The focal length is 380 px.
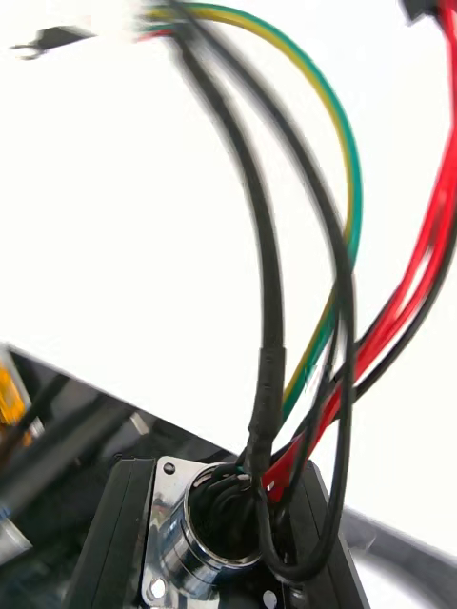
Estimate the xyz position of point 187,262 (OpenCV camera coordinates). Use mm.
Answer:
(-34, -36, 329)

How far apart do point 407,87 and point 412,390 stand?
0.18 metres

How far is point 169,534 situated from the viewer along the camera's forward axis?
0.08 m

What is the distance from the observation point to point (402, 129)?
0.644ft

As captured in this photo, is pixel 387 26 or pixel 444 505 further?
pixel 444 505

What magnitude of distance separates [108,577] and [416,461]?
265 mm

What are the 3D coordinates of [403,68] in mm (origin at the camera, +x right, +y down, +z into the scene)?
(90, -118, 186)

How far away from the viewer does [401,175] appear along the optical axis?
20.6cm

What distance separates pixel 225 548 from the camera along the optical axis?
0.271ft

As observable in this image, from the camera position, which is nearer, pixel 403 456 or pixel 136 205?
pixel 403 456

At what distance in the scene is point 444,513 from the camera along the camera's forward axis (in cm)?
27.5

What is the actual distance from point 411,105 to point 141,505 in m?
0.21

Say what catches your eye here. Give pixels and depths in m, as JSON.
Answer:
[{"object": "round metal socket", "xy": [210, 521], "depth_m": 0.085}]

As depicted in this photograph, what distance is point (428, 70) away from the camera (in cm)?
18.1

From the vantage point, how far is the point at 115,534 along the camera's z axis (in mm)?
79

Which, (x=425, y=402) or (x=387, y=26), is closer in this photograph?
(x=387, y=26)

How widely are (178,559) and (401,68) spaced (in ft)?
0.75

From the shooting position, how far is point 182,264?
0.33 m
